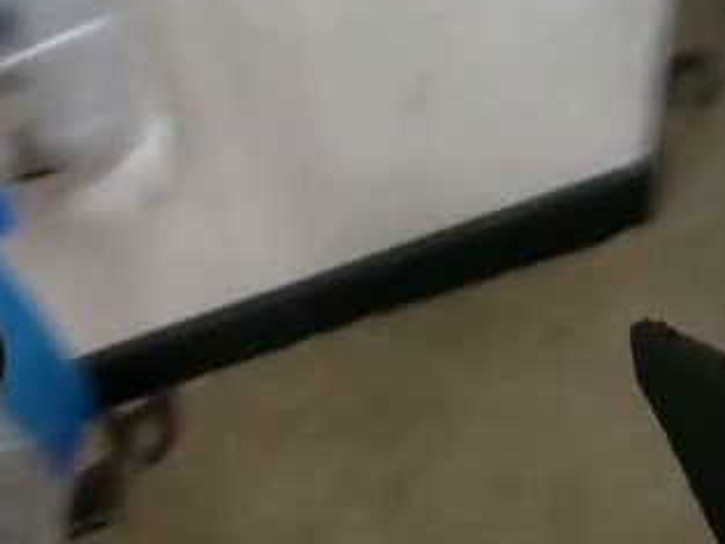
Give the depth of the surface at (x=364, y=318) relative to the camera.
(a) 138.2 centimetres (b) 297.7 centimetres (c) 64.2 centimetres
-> (c) 64.2 centimetres
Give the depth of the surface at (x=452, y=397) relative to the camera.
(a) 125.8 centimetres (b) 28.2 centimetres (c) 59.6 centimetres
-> (c) 59.6 centimetres
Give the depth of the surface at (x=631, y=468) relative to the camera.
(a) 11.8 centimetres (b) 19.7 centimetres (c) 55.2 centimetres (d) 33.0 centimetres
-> (c) 55.2 centimetres
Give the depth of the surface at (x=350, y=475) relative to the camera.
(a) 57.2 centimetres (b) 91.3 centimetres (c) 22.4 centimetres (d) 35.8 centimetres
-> (a) 57.2 centimetres
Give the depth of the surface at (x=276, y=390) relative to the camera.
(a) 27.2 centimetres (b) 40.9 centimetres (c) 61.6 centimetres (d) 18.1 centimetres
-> (c) 61.6 centimetres
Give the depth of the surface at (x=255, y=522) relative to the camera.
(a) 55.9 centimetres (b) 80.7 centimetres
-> (a) 55.9 centimetres
